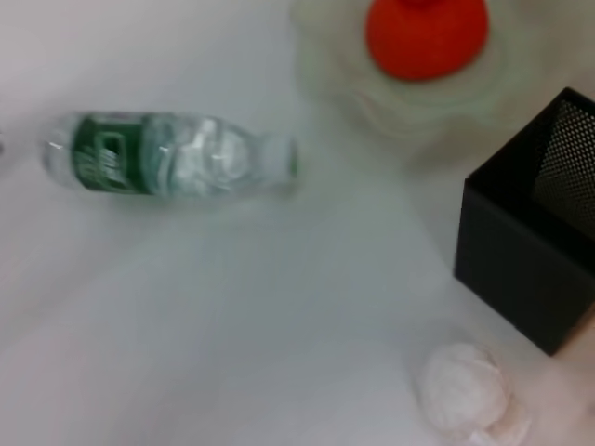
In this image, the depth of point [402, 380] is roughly 12.8 in.
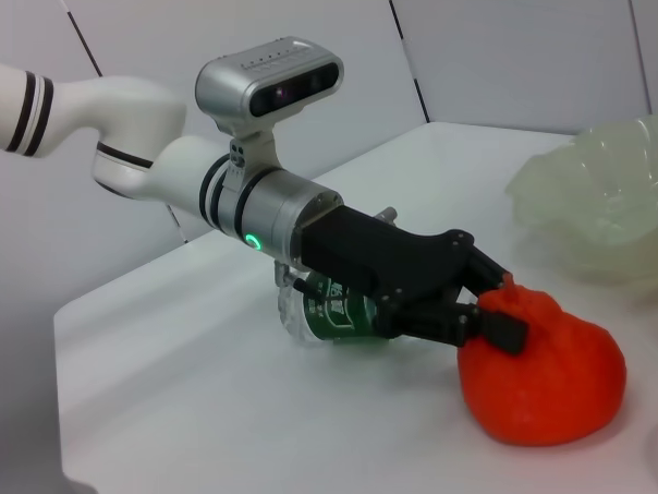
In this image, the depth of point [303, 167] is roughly 38.0 in.
